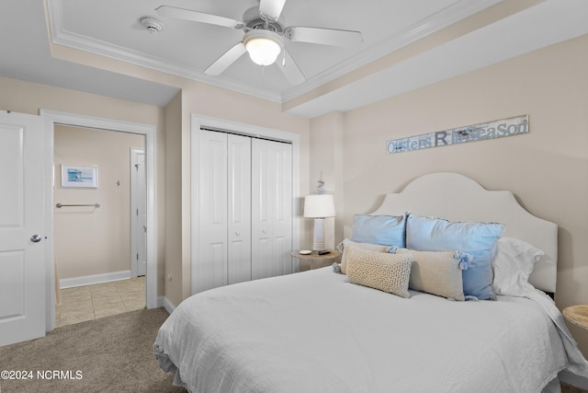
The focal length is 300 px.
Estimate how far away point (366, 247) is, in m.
2.434
